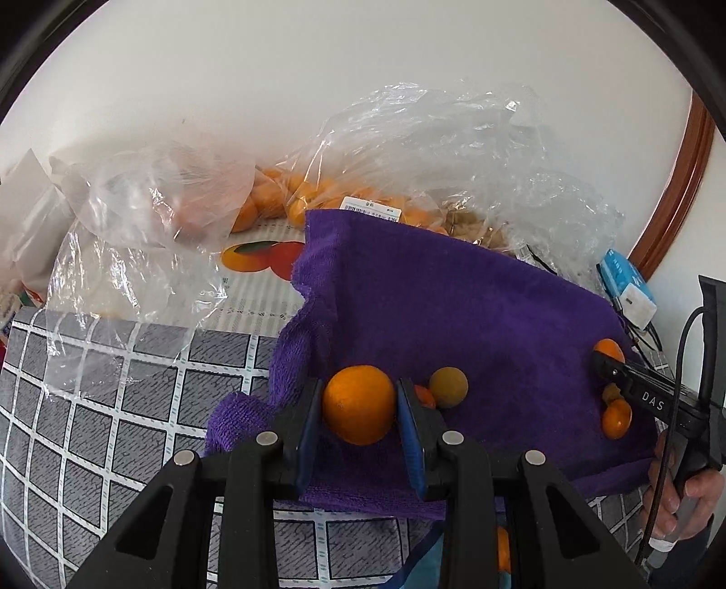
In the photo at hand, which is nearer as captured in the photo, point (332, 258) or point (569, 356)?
point (332, 258)

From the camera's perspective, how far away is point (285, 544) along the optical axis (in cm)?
9.6

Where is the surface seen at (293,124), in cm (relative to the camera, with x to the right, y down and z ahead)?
(-7.5, -22.0, 26.2)

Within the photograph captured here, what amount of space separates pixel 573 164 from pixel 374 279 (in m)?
0.379

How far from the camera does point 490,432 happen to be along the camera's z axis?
0.150m

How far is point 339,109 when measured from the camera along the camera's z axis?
25.3 cm

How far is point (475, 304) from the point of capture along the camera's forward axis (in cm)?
22.5

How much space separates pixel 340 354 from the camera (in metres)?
0.165

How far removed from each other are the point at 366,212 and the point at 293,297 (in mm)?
104

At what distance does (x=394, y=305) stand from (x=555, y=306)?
0.606 feet

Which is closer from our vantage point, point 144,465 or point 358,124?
point 144,465

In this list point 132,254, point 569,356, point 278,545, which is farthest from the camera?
point 569,356

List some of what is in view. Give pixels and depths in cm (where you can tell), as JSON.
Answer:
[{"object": "dull yellow-brown round fruit", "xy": [448, 387], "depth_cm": 14.8}, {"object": "grey checked tablecloth", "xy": [104, 398]}, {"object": "smooth orange", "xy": [359, 404], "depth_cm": 10.3}]

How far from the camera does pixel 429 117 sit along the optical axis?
0.727ft

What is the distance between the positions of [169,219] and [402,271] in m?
0.189

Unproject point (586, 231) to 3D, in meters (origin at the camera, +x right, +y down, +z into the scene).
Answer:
(0.314, -0.115, 0.278)

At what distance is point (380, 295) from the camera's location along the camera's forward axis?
0.209m

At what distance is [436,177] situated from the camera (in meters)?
0.273
